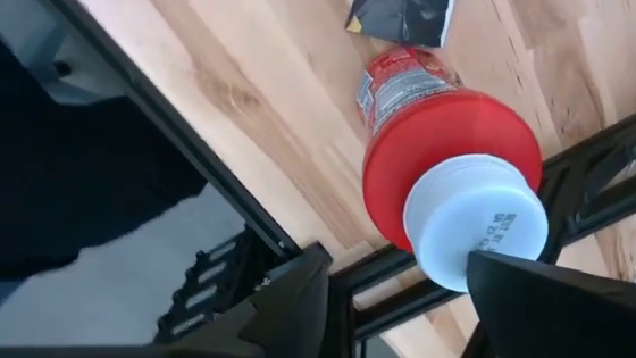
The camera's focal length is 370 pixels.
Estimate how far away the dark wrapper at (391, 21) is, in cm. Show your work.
Actual size ≈ 6.5 cm
Edges: (346, 21), (449, 21)
Apparent size = 449 − 346 = 103 px
Distance = focal length × actual size / apparent size = 370 × 6.5 / 103 = 23.3 cm
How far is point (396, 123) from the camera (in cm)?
12.3
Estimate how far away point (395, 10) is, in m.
0.23
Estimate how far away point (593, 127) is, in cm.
28.0
